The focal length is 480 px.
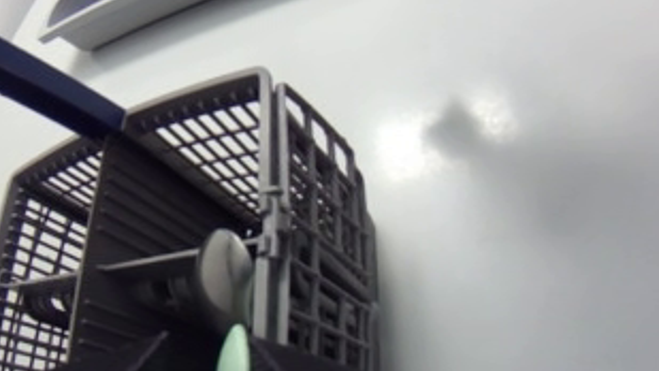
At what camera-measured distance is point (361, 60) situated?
30.3cm

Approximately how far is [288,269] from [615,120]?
19.6 centimetres

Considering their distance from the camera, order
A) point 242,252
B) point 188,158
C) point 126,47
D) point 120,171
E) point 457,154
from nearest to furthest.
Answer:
point 242,252 < point 120,171 < point 188,158 < point 457,154 < point 126,47

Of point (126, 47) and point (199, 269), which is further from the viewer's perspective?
point (126, 47)

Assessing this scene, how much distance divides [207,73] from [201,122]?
0.191m

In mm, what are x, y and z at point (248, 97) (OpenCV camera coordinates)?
(-27, -31, 165)

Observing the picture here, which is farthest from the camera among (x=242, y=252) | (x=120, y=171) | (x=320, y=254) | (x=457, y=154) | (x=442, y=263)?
(x=457, y=154)

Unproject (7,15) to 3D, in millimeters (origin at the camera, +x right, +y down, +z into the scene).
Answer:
(-534, -313, 665)

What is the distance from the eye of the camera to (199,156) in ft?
0.656

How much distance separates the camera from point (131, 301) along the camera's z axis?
16.6cm

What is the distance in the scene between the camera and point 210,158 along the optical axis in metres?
0.208

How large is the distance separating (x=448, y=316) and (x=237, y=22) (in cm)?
28.0

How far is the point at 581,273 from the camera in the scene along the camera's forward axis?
7.79 inches

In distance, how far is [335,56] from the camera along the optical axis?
0.313 m

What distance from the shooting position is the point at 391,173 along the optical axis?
0.259 meters

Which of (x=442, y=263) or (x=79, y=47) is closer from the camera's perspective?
(x=442, y=263)

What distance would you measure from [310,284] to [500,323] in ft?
0.358

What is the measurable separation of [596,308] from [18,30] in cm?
81.6

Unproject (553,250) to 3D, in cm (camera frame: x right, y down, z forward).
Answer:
(10.6, 2.7, 20.8)

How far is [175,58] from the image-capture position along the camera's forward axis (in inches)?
15.30

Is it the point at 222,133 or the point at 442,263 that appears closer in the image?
the point at 222,133

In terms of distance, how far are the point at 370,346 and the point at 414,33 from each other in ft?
0.653

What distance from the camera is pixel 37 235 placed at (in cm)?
20.5
